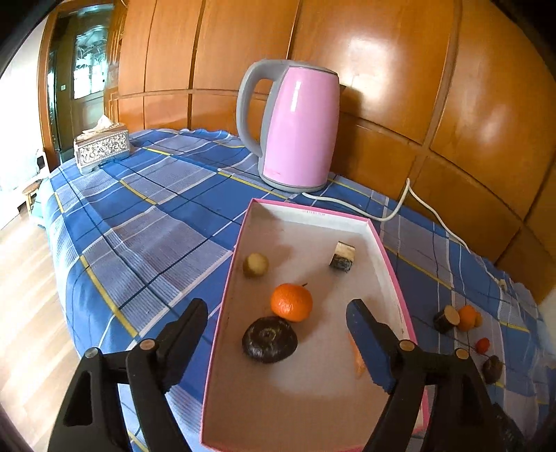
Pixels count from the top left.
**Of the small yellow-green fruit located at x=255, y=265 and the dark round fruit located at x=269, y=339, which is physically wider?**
the dark round fruit

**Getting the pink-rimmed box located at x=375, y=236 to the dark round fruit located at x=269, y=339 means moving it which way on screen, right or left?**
left

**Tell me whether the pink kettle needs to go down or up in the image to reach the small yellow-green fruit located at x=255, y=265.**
down

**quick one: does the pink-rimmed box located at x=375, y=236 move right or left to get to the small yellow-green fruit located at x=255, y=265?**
left

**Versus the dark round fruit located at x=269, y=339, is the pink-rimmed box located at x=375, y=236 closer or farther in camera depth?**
farther

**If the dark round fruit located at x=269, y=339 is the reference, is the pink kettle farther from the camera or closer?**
farther

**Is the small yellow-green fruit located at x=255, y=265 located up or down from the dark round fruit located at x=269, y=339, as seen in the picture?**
up

